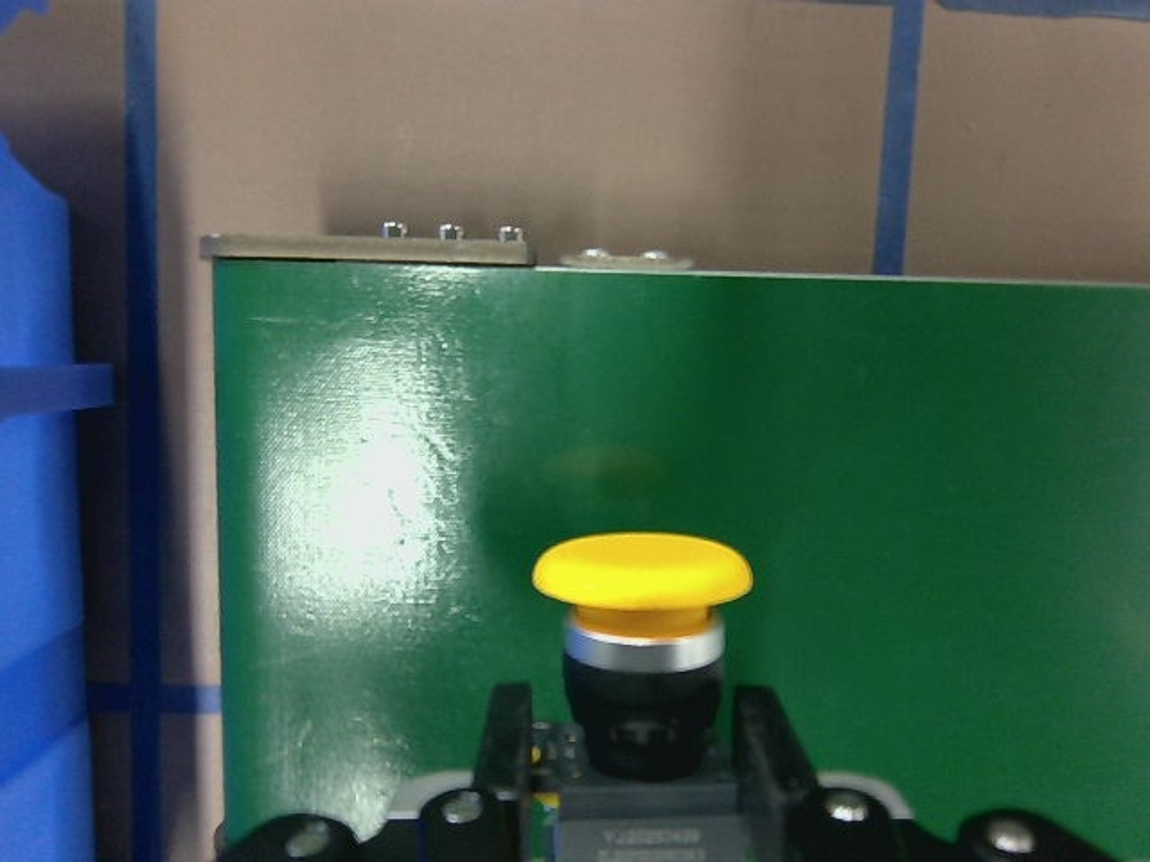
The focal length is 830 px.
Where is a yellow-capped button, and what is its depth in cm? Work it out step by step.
Location: (633, 584)
Opposite edges: (534, 584), (750, 584)
Size in pixels = 750 - 534 = 216 px
Physical size ≈ 4.1 cm
Distance from the camera = focal length * physical size / size in pixels = 830 * 4.1 / 216 = 15.8 cm
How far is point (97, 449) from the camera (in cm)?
27.2
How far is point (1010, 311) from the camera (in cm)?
20.6
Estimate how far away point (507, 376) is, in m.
0.204
